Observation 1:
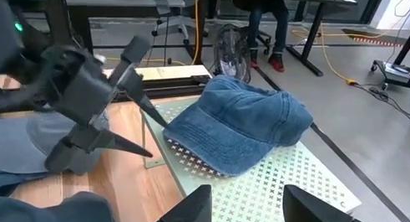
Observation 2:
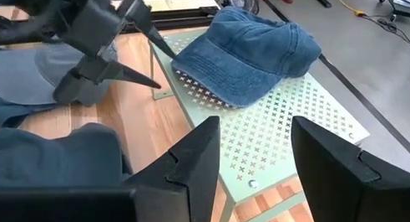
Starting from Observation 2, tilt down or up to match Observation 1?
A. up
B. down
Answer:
A.
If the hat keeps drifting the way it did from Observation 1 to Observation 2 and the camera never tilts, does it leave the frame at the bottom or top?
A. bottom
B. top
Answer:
B.
